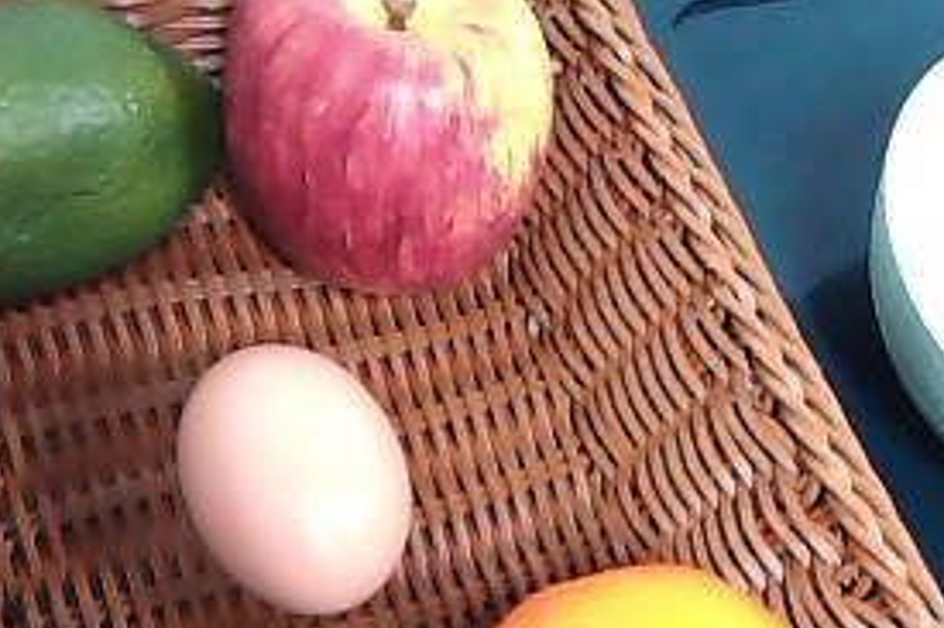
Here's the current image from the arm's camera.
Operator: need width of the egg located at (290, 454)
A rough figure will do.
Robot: 4 cm
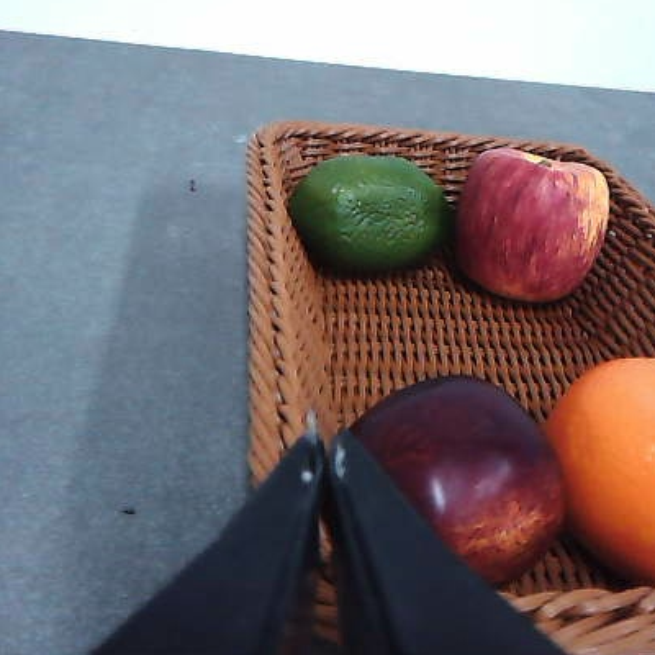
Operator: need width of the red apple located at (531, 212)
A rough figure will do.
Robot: 7 cm
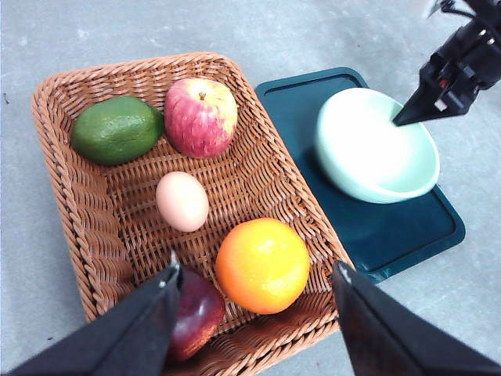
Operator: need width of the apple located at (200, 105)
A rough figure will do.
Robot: 7 cm
